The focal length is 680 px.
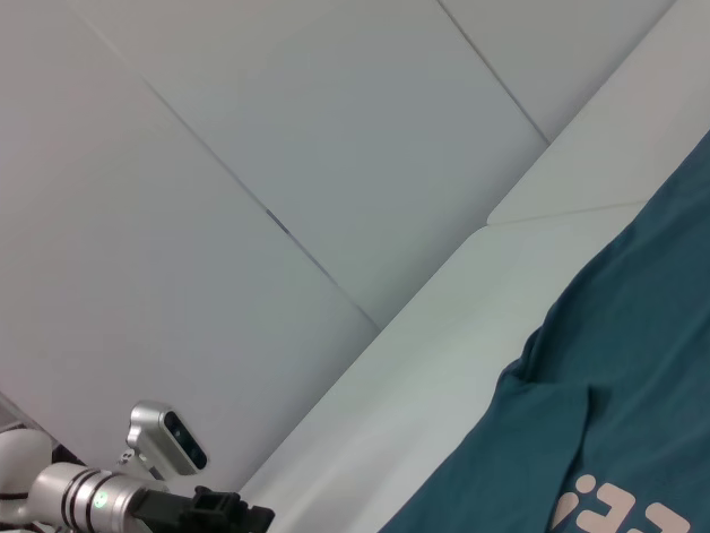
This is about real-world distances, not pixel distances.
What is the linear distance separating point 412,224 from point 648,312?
0.52 m

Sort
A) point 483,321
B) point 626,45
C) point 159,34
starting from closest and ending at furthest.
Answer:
point 483,321
point 159,34
point 626,45

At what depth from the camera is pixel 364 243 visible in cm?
102.0

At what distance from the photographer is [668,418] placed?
0.44m

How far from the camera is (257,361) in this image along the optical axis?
3.213 feet

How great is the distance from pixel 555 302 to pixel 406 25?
572 millimetres

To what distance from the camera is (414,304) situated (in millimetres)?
943

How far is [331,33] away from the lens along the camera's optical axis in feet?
3.28

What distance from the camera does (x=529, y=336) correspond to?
60.8 cm

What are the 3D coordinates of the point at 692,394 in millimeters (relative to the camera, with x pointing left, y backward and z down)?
(-218, -443, 82)

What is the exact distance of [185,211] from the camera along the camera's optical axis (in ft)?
3.14

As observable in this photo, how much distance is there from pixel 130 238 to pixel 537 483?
25.95 inches

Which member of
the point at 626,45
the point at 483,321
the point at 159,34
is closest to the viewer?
the point at 483,321

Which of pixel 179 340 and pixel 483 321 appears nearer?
pixel 483 321

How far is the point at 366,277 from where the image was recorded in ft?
3.35

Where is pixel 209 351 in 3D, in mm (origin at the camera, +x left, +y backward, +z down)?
(203, -961, 119)

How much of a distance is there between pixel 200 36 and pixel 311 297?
15.49 inches

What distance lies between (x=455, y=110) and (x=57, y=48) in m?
0.56

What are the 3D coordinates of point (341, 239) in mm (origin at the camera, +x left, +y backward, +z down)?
(19, -1011, -40)

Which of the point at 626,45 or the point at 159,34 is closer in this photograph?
the point at 159,34

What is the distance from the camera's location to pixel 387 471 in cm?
65.5

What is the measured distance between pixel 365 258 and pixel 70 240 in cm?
40.5
